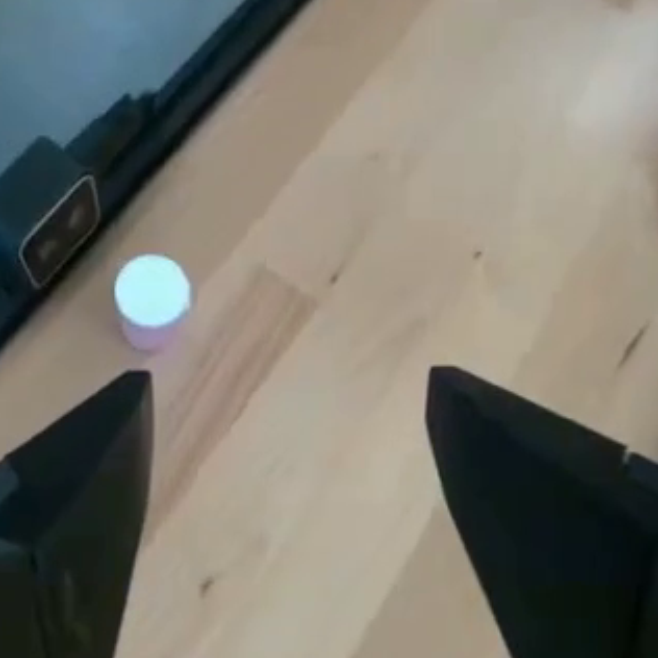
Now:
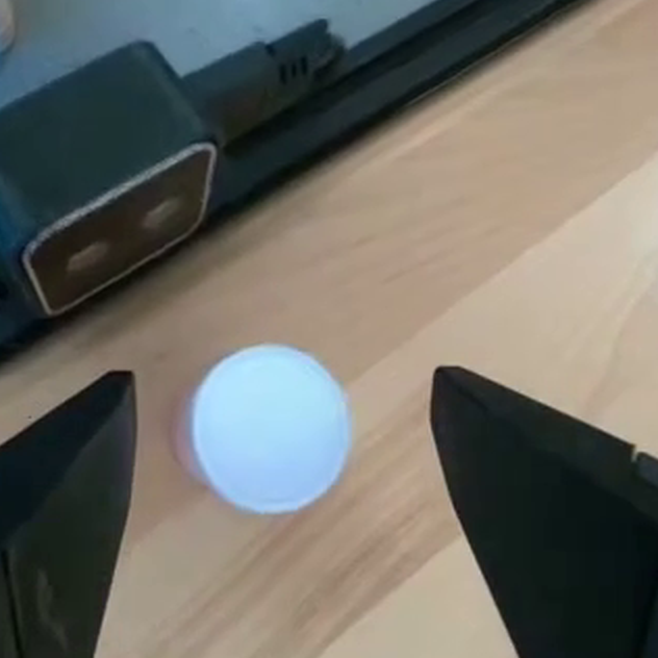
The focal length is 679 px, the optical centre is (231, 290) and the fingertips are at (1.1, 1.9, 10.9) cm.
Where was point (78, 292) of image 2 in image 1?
[49, 271]
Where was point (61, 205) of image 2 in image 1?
[28, 224]
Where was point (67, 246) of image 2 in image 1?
[37, 246]
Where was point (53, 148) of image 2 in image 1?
[16, 201]
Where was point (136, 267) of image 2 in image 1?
[74, 250]
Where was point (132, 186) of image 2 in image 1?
[59, 207]
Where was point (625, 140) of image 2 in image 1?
[332, 97]
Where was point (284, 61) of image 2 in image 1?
[117, 120]
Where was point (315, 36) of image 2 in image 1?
[126, 104]
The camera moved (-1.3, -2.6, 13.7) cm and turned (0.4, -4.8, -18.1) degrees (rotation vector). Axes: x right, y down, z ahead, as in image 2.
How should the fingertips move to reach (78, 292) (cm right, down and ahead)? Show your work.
In image 1: (49, 271)
Lens distortion: small
Corrected for the turn = (49, 271) rotated by (-0.4, 4.8, 18.1) degrees = (122, 230)
Disparity in y = 230 - 292 = -62 px
Pixels from centre = 230 - 290 = -60 px
Depth = (focal length * move down - pixels from centre * move ahead) / disparity = (679 * (-2.6) - (-60) * 13.7) / (-62) = (-1765.4 - (-822)) / (-62) = -943.4 / (-62) = 15.2 cm
Right of the camera = (x - centre x) * depth / focal length = (78 - 231) * 15.2 / 679 = -3.4 cm
Down from the camera = (y - centre y) * depth / focal length = (292 - 290) * 15.2 / 679 = 0.0 cm
From the fingertips = (right, down, depth) - fingertips = (-3.4, 0.0, 15.2) - (1.1, 1.9, 10.9) = (-4.5, -1.9, 4.3) cm
Between the fingers? no
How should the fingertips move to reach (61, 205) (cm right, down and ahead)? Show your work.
In image 1: (28, 224)
Lens distortion: small
Corrected for the turn = (28, 224) rotated by (-0.4, 4.8, 18.1) degrees = (117, 180)
Disparity in x = 117 - 61 = 56 px
Pixels from centre = 117 - 231 = -114 px
Depth = (focal length * move right - pixels from centre * move ahead) / disparity = (679 * (-1.3) - (-114) * 13.7) / 56 = (-882.7 - (-1561.8)) / 56 = 679.1 / 56 = 12.1 cm
Right of the camera = (x - centre x) * depth / focal length = (61 - 231) * 12.1 / 679 = -3.0 cm
Down from the camera = (y - centre y) * depth / focal length = (205 - 290) * 12.1 / 679 = -1.5 cm
From the fingertips = (right, down, depth) - fingertips = (-3.0, -1.5, 12.1) - (1.1, 1.9, 10.9) = (-4.1, -3.4, 1.2) cm
Between the fingers? no
